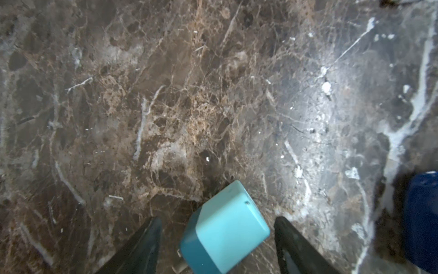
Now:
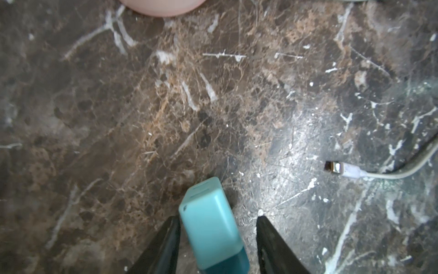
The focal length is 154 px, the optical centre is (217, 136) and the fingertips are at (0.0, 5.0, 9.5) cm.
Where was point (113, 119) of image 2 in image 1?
[159, 30]
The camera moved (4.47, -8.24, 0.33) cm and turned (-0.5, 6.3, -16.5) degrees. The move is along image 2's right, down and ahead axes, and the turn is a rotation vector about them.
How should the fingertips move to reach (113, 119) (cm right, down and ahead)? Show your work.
Same point in image 1: (159, 30)
Lens distortion: small
Without the rotation = (159, 30) rotated by (0.5, -6.3, 16.5) degrees = (174, 9)
Shift in y = 9 - 119 = -110 px
Pixels from centre = 9 - 136 = -127 px
Depth = (focal length * move down - pixels from centre * move ahead) / shift = (154 * (-8.24) - (-127) * 0.33) / (-110) = (-1268.96 - (-41.91)) / (-110) = -1227.05 / (-110) = 11.2 cm
Right of the camera = (x - centre x) * depth / focal length = (113 - 217) * 11.2 / 154 = -7.6 cm
Down from the camera = (y - centre y) * depth / focal length = (119 - 136) * 11.2 / 154 = -1.2 cm
From the fingertips = (right, down, depth) - fingertips = (-7.6, -1.2, 11.2) - (0.0, 5.0, 9.5) = (-7.6, -6.2, 1.7) cm
Between the fingers? no
